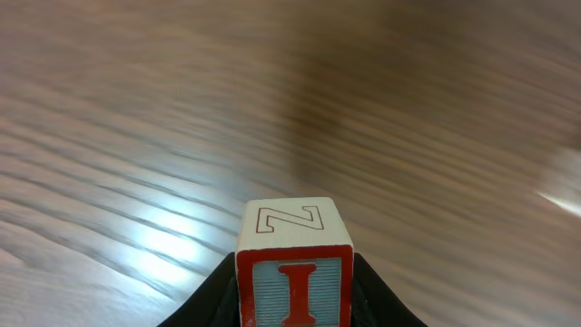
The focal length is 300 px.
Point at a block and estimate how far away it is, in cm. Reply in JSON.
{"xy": [295, 244], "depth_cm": 7.3}
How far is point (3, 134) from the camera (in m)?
0.145
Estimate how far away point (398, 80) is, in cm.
15.3
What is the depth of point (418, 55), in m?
0.151
